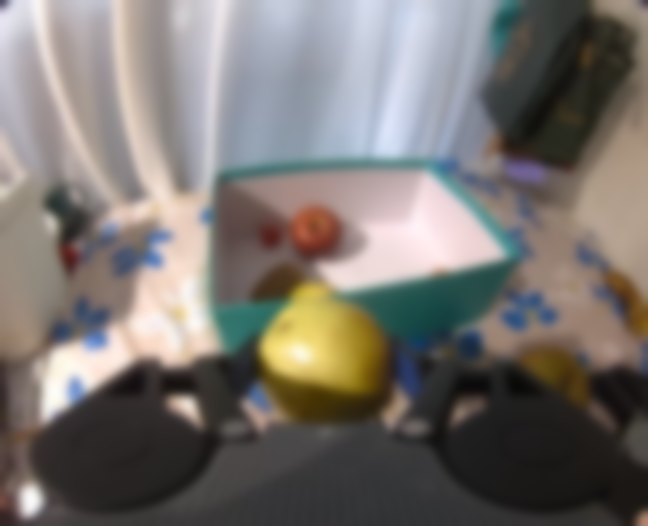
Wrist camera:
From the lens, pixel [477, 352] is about 300 mm away.
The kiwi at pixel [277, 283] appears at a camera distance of 309 mm.
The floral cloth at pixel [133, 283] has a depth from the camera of 339 mm.
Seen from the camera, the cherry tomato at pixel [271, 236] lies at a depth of 387 mm.
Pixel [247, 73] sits 385 mm from the camera.
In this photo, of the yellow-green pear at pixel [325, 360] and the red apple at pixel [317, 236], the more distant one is the red apple.
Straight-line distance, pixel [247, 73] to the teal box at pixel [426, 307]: 413 mm.
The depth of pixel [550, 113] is 357 mm.
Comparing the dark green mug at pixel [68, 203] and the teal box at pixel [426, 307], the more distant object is the dark green mug.
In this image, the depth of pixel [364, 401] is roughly 105 mm.
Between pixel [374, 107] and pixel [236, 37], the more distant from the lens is pixel [374, 107].
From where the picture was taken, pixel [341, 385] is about 103 mm away.
